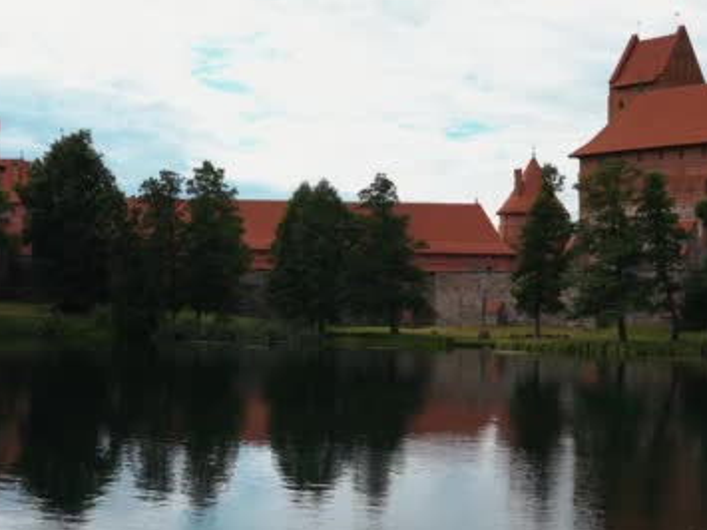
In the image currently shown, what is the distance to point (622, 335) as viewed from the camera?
54.5m

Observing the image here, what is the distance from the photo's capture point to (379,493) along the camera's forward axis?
664 inches

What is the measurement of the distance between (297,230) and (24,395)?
1330 inches

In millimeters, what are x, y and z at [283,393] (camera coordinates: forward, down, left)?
(31114, 3263, 1769)

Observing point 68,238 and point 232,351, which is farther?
point 68,238

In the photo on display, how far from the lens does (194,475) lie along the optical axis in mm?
17984

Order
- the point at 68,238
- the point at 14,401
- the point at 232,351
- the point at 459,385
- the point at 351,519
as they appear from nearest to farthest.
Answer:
the point at 351,519 → the point at 14,401 → the point at 459,385 → the point at 232,351 → the point at 68,238

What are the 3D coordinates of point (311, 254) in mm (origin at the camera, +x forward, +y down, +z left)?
(60261, -537, 2053)

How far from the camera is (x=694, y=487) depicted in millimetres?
17685

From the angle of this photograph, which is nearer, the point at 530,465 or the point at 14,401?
the point at 530,465

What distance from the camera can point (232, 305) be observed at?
6540 cm

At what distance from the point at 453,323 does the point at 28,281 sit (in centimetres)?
2440

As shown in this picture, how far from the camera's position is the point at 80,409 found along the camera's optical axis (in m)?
25.9

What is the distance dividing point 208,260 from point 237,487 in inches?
1729

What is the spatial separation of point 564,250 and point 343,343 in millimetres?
13473

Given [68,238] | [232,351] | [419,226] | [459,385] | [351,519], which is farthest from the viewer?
[419,226]

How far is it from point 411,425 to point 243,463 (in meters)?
6.21

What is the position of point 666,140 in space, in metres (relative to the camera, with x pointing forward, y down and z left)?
(65.19, -6.66, -16.73)

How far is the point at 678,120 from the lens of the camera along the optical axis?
6593 cm

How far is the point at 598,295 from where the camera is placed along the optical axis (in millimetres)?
53998

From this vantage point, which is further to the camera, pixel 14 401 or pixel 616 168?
pixel 616 168

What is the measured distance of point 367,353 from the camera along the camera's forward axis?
2019 inches

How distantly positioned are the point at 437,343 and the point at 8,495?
41421 mm
